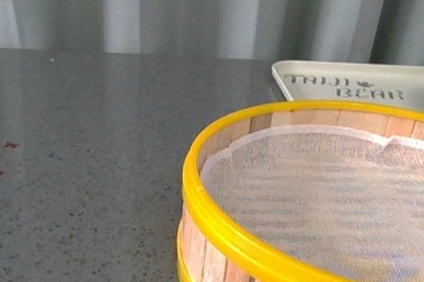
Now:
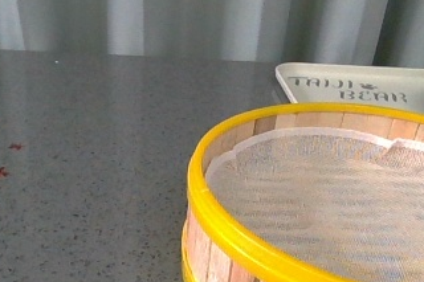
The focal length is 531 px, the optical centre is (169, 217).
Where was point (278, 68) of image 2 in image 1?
[275, 66]
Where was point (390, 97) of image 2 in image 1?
[386, 94]
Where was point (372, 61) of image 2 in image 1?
[369, 59]
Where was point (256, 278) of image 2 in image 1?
[251, 277]
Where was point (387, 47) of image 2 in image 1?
[384, 44]
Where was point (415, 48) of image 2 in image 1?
[412, 45]
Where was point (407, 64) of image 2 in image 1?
[404, 61]
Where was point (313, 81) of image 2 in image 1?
[309, 79]
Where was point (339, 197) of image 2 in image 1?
[335, 195]
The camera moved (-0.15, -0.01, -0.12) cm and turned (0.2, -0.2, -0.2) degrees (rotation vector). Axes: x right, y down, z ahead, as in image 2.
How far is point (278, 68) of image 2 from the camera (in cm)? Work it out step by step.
Same point in image 1: (275, 66)
Lens distortion: small
Without the rotation = (275, 66) rotated by (-0.2, 0.2, 0.2) degrees = (277, 68)
Shift in x = 277 − 278 = -1 px, too small to triangulate
Estimated depth ≈ 67.3 cm
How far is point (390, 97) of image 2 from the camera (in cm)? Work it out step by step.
Same point in image 1: (386, 94)
Lens distortion: small
Without the rotation = (386, 94) rotated by (-0.2, 0.2, 0.2) degrees = (388, 97)
Shift in x = 388 − 390 = -2 px, too small to triangulate
Estimated depth ≈ 62.7 cm
